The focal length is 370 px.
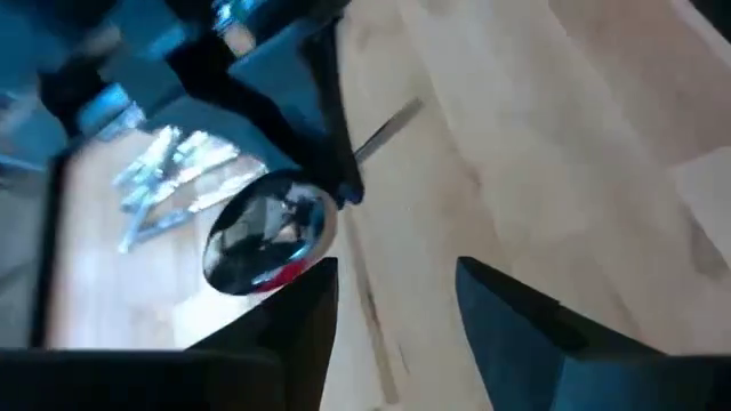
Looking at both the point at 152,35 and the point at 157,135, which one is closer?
the point at 152,35

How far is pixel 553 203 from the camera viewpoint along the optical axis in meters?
0.205

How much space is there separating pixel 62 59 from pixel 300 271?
0.101 meters

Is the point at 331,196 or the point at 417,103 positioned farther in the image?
the point at 417,103

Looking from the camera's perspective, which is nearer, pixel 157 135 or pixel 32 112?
pixel 32 112

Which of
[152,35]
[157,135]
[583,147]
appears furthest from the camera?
[157,135]

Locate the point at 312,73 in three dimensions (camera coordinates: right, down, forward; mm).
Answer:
(-17, -42, 115)

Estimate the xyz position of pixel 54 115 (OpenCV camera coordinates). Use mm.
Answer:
(-104, -31, 121)

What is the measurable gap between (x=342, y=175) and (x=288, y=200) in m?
0.024

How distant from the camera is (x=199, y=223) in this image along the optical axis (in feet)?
1.231

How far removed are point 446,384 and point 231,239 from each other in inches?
6.20

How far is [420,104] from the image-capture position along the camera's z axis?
26.9 cm

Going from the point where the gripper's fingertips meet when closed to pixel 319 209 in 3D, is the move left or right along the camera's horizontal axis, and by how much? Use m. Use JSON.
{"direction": "left", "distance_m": 0.027}

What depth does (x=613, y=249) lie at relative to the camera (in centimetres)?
18.5

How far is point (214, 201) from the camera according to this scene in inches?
14.59

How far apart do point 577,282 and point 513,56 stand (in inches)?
5.80

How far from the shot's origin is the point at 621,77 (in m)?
0.203

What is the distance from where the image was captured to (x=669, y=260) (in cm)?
17.2

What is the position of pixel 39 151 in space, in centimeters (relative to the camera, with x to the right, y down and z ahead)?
(-11.7, -2.0, 13.0)

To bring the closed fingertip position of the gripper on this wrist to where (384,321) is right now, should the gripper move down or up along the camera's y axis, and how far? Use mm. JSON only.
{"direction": "down", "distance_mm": 54}

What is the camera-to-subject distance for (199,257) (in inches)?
14.22

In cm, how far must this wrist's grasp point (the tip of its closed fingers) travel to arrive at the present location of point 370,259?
15.0

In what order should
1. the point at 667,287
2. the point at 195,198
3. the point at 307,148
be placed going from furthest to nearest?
the point at 195,198 > the point at 667,287 > the point at 307,148

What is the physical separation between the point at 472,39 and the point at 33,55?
0.792 ft

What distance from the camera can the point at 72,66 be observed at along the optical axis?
118 mm

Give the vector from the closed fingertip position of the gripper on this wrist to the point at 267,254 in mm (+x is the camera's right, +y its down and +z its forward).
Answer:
(-42, -4, 10)
